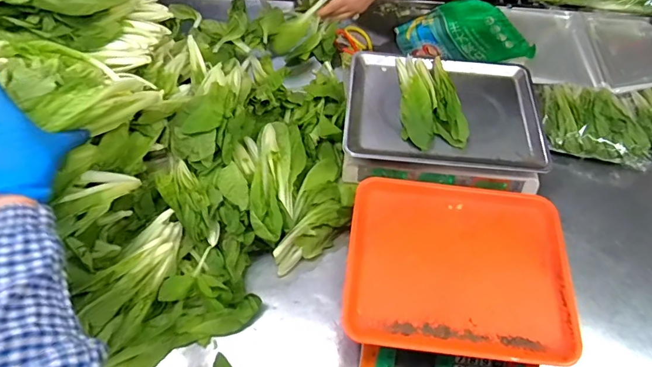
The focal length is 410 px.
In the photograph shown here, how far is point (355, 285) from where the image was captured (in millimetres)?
547

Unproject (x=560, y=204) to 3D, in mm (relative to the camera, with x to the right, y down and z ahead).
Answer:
(433, 39, 724)

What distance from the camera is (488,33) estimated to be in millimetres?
925

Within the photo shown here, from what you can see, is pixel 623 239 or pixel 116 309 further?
pixel 623 239

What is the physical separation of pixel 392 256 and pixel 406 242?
1.20 inches

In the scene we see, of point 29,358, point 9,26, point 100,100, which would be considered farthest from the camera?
point 9,26

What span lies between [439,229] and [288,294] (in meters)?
0.257

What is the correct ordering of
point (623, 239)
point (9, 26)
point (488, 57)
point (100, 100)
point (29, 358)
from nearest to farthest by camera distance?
point (29, 358) < point (100, 100) < point (9, 26) < point (623, 239) < point (488, 57)

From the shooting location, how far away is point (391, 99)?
2.416ft

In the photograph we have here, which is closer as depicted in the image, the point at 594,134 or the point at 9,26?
the point at 9,26

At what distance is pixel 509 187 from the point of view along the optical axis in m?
0.672

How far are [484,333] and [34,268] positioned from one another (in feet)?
1.575

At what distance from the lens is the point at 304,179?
2.385ft

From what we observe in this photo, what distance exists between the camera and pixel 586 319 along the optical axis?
0.617 m

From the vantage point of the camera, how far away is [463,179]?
677 mm

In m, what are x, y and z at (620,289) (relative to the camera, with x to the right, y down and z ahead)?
(0.476, 0.170, 0.635)

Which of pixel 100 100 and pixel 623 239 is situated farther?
pixel 623 239

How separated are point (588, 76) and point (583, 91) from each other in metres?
0.113

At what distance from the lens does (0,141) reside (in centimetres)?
43.7

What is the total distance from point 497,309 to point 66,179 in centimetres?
54.5

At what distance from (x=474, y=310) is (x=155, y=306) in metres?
0.442

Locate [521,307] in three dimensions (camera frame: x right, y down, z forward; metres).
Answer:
(0.259, 0.162, 0.532)

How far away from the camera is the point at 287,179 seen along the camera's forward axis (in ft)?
2.247
